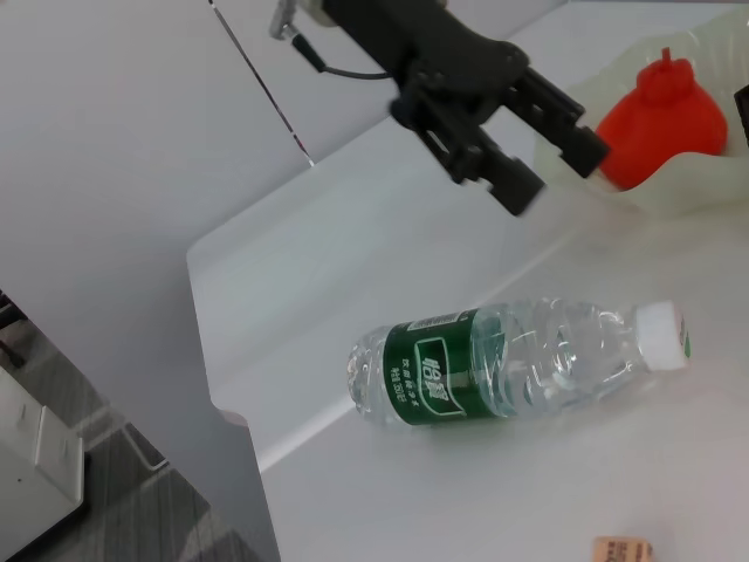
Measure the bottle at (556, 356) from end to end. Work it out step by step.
True span ≈ 18.6 cm
Edge pixels: (348, 370), (689, 348)
Apparent span = sqrt((689 - 348)^2 + (370 - 348)^2) = 342 px
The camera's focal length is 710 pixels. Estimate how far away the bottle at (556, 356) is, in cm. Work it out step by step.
Distance = focal length * true span / apparent span = 710 * 18.6 / 342 = 38.6 cm
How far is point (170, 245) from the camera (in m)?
0.93
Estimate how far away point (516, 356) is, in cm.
36.1
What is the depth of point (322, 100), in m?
0.94
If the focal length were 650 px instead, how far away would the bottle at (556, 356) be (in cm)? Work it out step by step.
Distance = focal length * true span / apparent span = 650 * 18.6 / 342 = 35.4 cm
